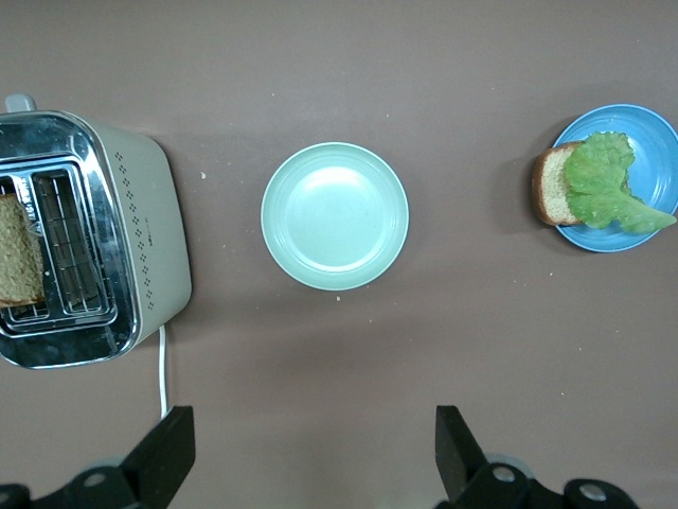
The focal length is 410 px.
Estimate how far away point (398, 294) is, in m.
0.598
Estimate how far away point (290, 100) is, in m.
0.549
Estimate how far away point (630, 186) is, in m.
0.573
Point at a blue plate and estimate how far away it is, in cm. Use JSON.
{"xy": [653, 180], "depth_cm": 57.0}
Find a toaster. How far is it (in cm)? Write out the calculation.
Position in the image: (92, 185)
Edge pixels: (95, 122), (95, 362)
Span in pixels = 362 - 122 = 240 px
True span ≈ 23.8 cm
Depth = focal length * true span / span in pixels = 410 * 23.8 / 240 = 40.7 cm
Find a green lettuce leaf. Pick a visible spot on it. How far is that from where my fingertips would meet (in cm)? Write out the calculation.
Where the fingertips would meet: at (316, 414), depth ≈ 16.4 cm
Green lettuce leaf: at (601, 198), depth ≈ 52.9 cm
Forward = object depth - fingertip depth = 52.9 - 16.4 = 36.5 cm
Right of the fingertips ≈ 34.7 cm
Down from the fingertips ≈ -14.0 cm
Distance = sqrt(forward^2 + right^2 + down^2) = sqrt(36.5^2 + 34.7^2 + (-14.0)^2) = 52.3 cm
